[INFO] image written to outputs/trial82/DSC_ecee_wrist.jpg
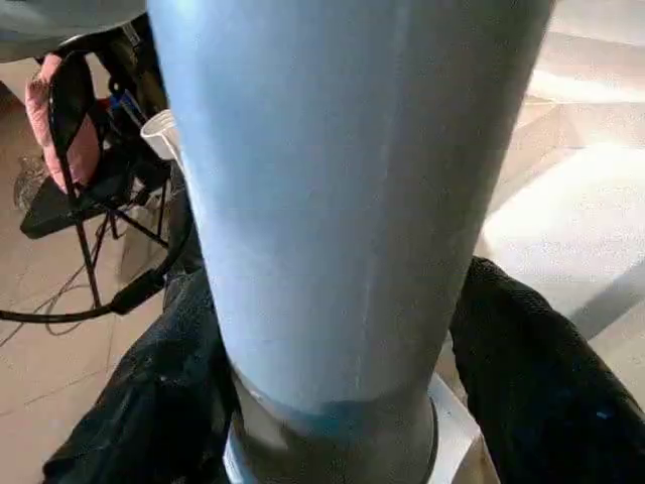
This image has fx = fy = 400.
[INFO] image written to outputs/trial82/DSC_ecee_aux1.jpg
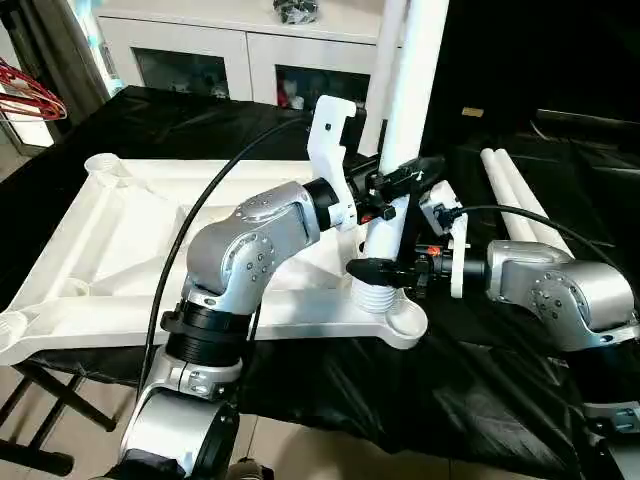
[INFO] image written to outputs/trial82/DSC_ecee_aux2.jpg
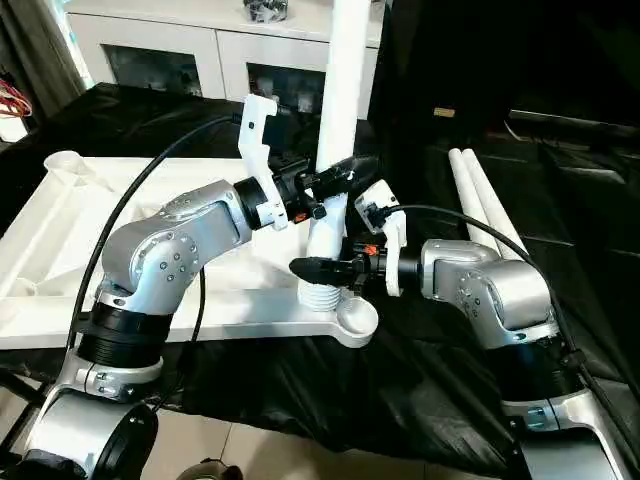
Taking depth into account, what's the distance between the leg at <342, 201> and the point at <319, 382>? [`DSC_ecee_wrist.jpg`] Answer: Approx. 3.4cm.
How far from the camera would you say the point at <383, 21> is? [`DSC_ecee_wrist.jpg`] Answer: Approx. 3.7cm.
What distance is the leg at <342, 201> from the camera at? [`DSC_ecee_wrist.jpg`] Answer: Approx. 4.7cm.
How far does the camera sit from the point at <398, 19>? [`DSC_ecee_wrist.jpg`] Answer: Approx. 3.7cm.
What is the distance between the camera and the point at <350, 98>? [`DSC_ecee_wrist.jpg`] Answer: Approx. 4.1cm.
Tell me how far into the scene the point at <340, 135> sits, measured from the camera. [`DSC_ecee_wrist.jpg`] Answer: Approx. 4.3cm.
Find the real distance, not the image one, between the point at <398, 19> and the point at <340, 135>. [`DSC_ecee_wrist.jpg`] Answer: Approx. 1.2cm.
